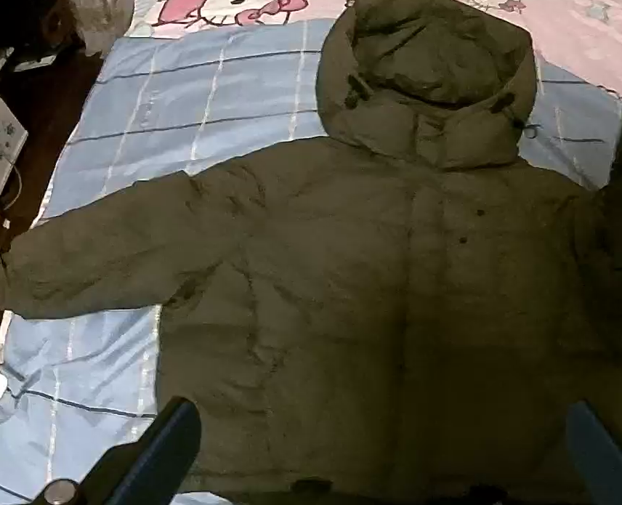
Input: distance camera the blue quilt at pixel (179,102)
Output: around 758 mm
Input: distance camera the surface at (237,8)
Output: around 873 mm
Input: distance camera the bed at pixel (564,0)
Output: around 842 mm
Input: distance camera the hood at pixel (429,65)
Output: around 622 mm
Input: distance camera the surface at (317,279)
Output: around 558 mm
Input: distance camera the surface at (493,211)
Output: around 584 mm
